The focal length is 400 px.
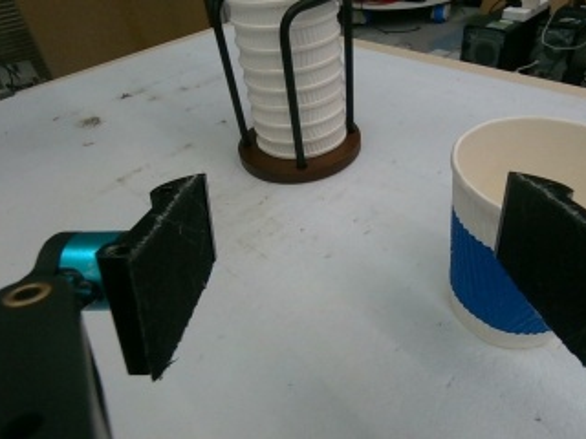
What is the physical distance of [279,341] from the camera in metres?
0.212

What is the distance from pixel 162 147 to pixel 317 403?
293mm

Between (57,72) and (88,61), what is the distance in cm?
13.4

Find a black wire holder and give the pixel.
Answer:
[293,92]

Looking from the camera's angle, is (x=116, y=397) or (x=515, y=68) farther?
(x=515, y=68)

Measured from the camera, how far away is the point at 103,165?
37.9cm

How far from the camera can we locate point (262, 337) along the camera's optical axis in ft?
0.704

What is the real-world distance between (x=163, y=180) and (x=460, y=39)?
2.479 meters

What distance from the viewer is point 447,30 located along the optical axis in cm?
245.8

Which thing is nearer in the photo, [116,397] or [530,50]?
[116,397]

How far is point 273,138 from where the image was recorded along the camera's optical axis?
0.316 meters

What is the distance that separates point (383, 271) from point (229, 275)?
9.5 centimetres

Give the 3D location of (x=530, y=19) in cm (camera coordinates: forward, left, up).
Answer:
(139.7, -87.7, 74.3)

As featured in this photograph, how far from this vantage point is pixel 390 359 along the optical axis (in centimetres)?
19.4

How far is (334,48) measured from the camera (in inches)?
11.14

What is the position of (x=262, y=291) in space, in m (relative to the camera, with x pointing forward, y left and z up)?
(0.238, 0.017, -0.043)

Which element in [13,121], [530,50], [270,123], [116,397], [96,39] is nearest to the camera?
[116,397]

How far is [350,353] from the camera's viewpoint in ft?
0.654
